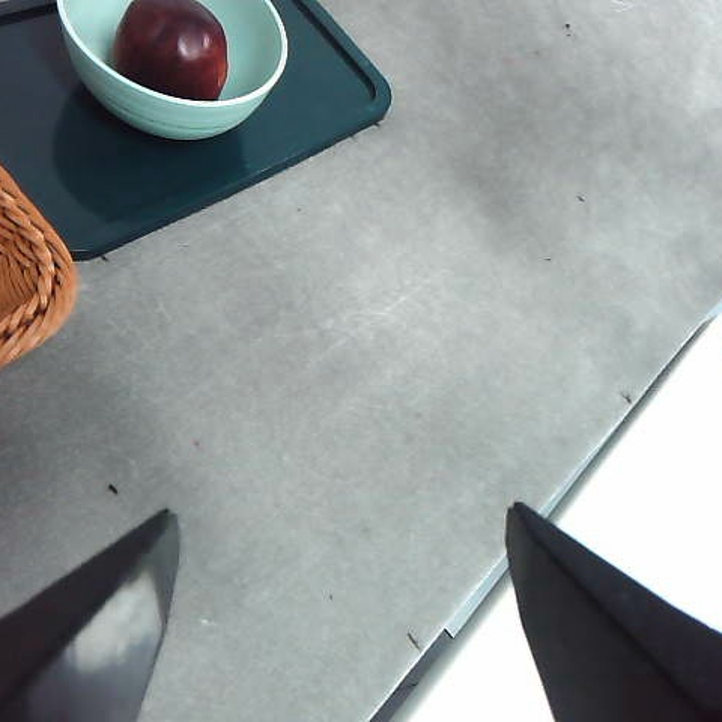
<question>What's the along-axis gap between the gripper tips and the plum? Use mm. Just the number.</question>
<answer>284</answer>
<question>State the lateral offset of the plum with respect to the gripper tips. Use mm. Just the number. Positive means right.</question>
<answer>-91</answer>
